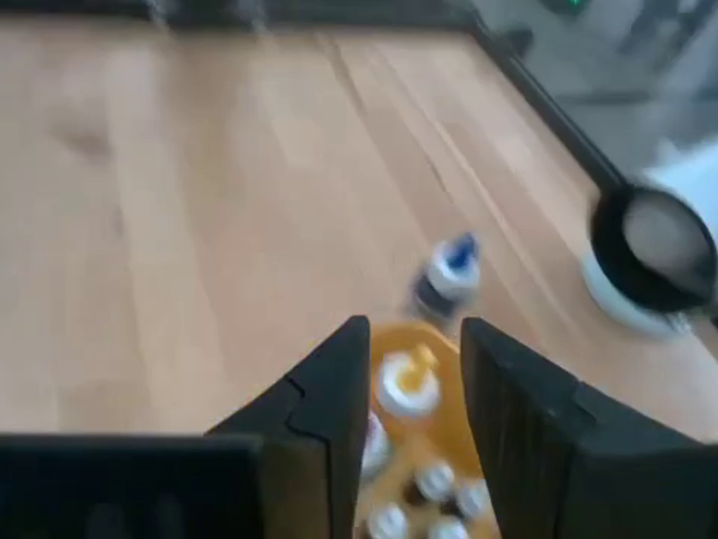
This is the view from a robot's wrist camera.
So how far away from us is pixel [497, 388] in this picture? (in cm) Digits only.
8.4

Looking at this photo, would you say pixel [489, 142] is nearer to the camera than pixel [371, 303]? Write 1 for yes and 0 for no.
0

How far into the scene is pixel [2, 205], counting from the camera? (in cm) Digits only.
35.0

